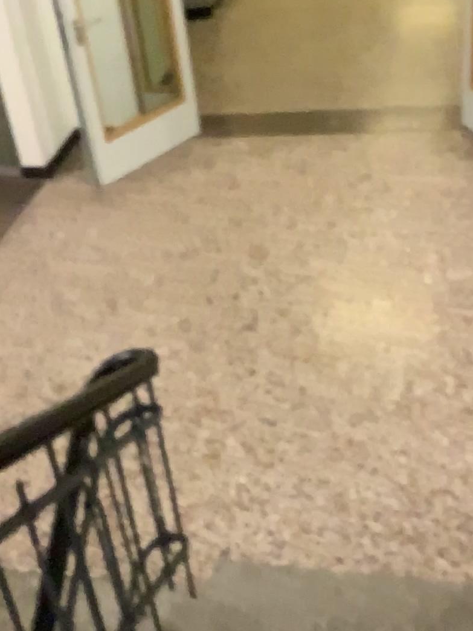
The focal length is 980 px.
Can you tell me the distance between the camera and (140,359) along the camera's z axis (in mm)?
2700

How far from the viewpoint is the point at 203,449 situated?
159 inches

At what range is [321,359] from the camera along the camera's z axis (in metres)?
4.46

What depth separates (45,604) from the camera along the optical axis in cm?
214

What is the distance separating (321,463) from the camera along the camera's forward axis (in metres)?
3.89

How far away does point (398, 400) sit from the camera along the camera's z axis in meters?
4.16

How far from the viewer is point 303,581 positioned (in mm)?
3177
